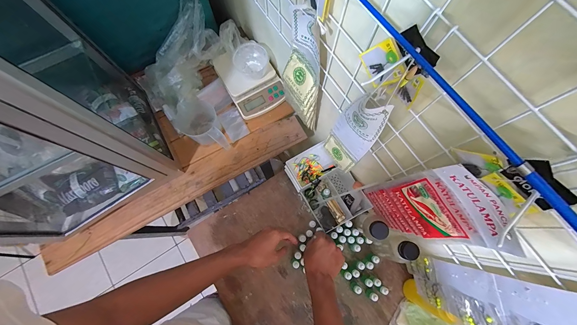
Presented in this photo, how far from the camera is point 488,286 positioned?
14.55 inches

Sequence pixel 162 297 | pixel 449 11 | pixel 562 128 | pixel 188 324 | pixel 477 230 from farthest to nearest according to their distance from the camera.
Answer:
pixel 188 324 > pixel 162 297 > pixel 477 230 > pixel 449 11 > pixel 562 128

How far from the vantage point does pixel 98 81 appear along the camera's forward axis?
2.060ft

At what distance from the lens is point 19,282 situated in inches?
52.41

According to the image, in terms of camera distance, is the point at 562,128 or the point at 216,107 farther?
the point at 216,107

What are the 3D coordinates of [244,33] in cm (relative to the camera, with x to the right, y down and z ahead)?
(-14.4, -42.5, 79.8)

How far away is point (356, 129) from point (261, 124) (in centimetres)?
36.1

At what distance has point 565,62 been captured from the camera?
179mm

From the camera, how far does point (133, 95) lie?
657mm

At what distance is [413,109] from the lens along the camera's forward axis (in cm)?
33.2

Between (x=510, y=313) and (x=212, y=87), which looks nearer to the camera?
(x=510, y=313)

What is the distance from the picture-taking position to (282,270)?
69.8 centimetres

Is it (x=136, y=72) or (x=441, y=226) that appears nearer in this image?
(x=441, y=226)

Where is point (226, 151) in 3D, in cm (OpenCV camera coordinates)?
(-18.0, -3.2, 70.3)

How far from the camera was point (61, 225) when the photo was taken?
60.3cm

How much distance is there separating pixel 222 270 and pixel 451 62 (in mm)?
505

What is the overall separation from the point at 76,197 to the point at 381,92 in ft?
2.316

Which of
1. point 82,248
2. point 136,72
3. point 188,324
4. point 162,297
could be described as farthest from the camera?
point 136,72

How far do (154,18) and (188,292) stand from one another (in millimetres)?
686

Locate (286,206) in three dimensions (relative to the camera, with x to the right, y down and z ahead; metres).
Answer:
(-0.007, 0.135, 0.743)

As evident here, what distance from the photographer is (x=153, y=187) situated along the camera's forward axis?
2.214ft

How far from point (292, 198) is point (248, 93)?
34.1cm

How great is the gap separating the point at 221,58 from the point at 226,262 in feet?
1.906
